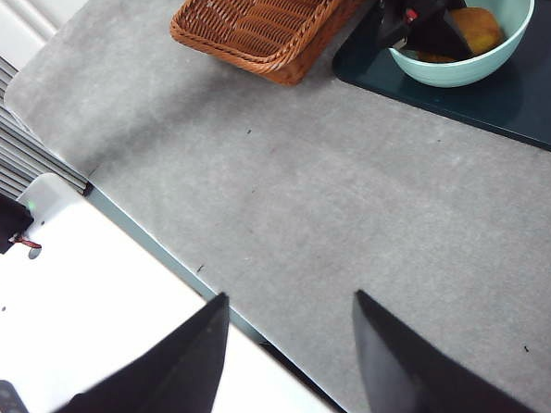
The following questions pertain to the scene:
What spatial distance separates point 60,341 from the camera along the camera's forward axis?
428 millimetres

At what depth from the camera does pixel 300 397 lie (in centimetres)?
31.6

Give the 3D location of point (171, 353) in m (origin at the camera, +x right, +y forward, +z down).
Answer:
(-0.021, 0.087, 0.030)

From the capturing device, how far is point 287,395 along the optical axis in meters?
0.321

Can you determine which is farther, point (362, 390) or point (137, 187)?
point (137, 187)

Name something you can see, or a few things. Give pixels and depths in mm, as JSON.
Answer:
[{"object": "bowl", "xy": [467, 68], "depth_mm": 324}, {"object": "grey desk", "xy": [356, 197], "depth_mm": 371}, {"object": "yellow-brown fruit", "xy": [476, 26], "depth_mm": 342}]

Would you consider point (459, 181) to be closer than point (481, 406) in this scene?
No

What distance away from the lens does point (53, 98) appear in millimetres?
638

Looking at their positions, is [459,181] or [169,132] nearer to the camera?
[459,181]

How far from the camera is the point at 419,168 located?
361mm

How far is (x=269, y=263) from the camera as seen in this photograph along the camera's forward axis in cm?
37.6

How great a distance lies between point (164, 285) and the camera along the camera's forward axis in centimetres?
41.0

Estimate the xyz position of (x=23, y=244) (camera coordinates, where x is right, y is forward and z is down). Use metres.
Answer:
(-0.302, 0.514, 0.046)

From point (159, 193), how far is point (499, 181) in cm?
33.6

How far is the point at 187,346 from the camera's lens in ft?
0.294

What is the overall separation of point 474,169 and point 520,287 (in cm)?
10.1

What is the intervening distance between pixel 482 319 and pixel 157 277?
0.291m

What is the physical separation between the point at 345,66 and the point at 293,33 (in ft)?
0.292
